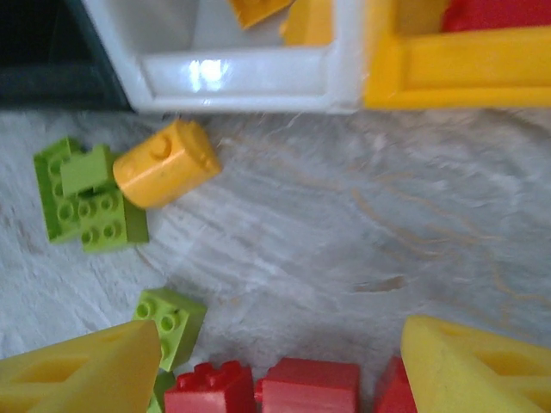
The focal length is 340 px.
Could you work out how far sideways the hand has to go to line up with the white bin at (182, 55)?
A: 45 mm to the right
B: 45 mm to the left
B: 45 mm to the left
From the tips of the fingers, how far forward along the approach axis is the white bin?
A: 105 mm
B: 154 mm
A: 105 mm
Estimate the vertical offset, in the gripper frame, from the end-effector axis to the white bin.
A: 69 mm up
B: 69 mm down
A: 69 mm up
